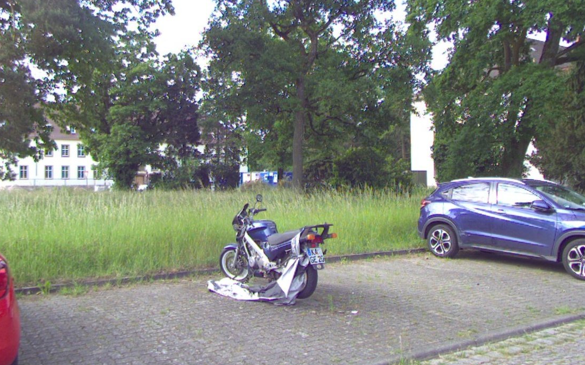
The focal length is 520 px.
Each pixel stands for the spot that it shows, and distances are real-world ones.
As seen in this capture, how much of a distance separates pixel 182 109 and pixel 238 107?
2463cm

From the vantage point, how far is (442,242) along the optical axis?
11.1m

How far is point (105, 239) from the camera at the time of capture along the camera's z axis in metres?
8.39

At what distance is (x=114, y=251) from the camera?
8.19 metres

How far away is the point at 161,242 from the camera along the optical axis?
872 centimetres

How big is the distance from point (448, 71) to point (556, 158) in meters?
17.8

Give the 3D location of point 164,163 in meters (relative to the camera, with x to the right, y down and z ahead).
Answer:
(-13.91, -1.92, 55.31)

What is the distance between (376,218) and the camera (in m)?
12.4

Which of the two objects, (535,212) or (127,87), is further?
(127,87)

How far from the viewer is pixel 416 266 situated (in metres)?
9.68

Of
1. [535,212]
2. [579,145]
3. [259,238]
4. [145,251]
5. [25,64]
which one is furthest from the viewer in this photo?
[579,145]

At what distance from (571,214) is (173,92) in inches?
1815

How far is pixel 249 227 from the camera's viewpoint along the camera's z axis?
7635 mm

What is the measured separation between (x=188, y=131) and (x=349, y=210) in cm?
4060

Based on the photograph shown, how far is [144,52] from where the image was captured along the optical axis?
179ft

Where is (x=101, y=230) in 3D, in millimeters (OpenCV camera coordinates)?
(-3385, 821, 8903)

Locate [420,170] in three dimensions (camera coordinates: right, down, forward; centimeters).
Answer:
(1424, -137, 6185)

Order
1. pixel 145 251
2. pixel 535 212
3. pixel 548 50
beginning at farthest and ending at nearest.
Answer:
pixel 548 50 > pixel 535 212 > pixel 145 251

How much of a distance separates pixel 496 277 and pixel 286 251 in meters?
3.95

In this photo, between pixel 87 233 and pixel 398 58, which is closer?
pixel 87 233

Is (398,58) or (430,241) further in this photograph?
(398,58)

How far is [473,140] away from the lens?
94.5 feet

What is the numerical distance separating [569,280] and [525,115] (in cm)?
2119
